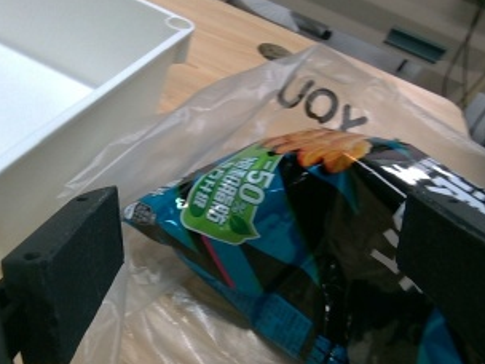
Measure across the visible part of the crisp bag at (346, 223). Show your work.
True span ~ 11.3 cm
Endpoints: (267, 338), (403, 142)
Span in the image = sqrt((403 - 267)**2 + (338 - 142)**2) = 239 px
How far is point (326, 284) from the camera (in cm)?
14.9
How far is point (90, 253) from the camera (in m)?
0.079
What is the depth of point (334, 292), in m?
0.148
